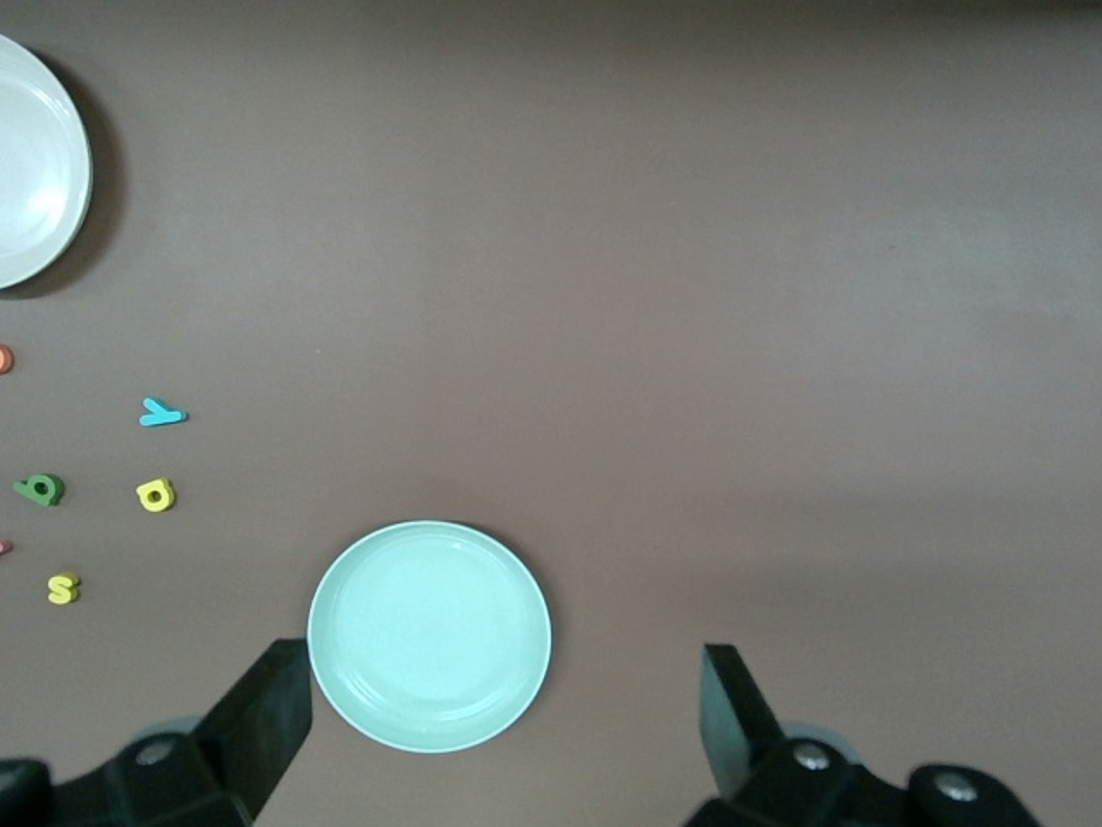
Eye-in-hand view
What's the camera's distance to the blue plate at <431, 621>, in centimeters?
Roughly 55.8cm.

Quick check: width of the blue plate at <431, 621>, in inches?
My estimate is 7.8in.

